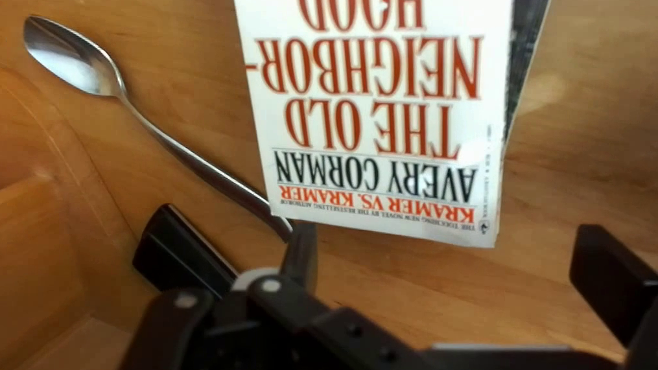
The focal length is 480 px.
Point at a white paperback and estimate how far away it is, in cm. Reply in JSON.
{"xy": [376, 29], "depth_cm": 17.4}
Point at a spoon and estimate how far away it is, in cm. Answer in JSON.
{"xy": [71, 56], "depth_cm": 29.3}
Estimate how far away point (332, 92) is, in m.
0.192
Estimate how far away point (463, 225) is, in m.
0.192
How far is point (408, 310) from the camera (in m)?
0.298
